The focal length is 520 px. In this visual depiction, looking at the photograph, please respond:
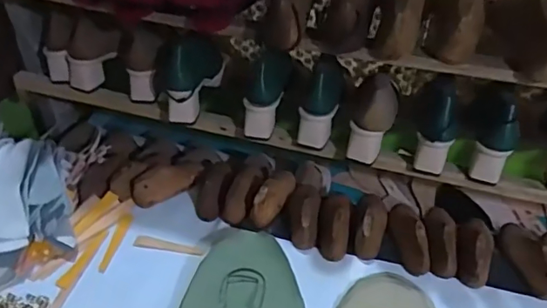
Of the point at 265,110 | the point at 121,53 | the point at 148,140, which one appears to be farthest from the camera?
the point at 148,140

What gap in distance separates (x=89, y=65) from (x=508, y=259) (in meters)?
0.798

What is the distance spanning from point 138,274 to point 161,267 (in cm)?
3.6

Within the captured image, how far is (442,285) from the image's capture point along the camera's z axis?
2.567 feet

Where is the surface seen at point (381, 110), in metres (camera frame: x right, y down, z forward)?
(0.164, -0.065, 0.795)

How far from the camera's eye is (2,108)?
1.210 metres

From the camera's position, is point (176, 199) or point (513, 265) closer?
point (513, 265)

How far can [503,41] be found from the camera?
2.354 feet

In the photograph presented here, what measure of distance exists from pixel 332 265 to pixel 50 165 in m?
0.467

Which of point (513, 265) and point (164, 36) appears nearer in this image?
point (513, 265)

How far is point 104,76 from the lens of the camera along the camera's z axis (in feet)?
3.226

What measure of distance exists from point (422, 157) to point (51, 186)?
0.576 metres

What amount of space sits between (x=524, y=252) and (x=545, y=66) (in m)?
0.306

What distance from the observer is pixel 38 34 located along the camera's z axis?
1037 millimetres

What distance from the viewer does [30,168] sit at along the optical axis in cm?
81.4

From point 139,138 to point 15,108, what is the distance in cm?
32.7

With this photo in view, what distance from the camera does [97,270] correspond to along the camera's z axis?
80.7cm

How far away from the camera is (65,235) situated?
0.810 meters

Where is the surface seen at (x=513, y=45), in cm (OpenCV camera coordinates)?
(32.0, -14.5, 70.0)

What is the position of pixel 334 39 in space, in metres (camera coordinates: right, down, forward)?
(0.081, -0.151, 0.693)

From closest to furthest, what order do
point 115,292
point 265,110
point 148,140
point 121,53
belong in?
point 115,292
point 265,110
point 121,53
point 148,140

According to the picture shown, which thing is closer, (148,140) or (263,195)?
(263,195)

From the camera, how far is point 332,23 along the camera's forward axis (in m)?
0.687
